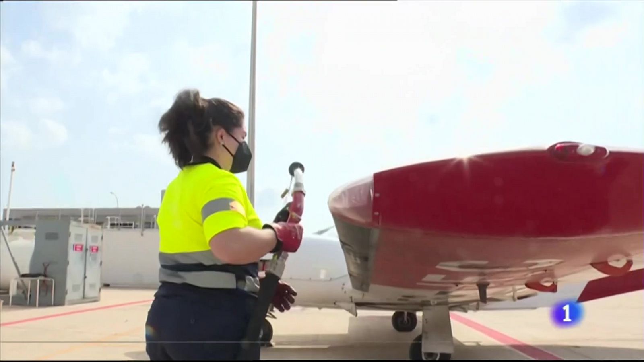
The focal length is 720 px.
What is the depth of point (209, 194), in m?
2.393
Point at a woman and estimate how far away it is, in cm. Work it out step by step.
Location: (209, 237)
Edges: (205, 358), (211, 98)
Span in the image = √((211 − 205)² + (358 − 98)²) = 260 px
Actual span ≈ 89.8 cm
Distance from the camera = focal length × actual span / span in the image = 720 × 89.8 / 260 = 248.7 cm
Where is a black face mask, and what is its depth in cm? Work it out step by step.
Location: (240, 156)
Edges: (234, 136), (241, 171)
Span in the image = √((241 − 234)² + (171 − 136)²) = 36 px
Actual span ≈ 13.5 cm
Distance from the camera = focal length × actual span / span in the image = 720 × 13.5 / 36 = 270.0 cm
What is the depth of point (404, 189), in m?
2.789
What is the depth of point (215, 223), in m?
2.311
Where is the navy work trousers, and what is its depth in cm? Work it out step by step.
Location: (197, 323)
Edges: (145, 330), (251, 315)
Span in the image = √((251 − 145)² + (330 − 315)²) = 107 px
Actual span ≈ 36.5 cm
Distance from the camera = focal length × actual span / span in the image = 720 × 36.5 / 107 = 245.6 cm
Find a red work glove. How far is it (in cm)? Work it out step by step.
Location: (286, 236)
Edges: (267, 223), (299, 245)
Span in the image = √((299 − 267)² + (245 − 223)²) = 39 px
Actual span ≈ 13.3 cm
Distance from the camera = focal length × actual span / span in the image = 720 × 13.3 / 39 = 245.5 cm
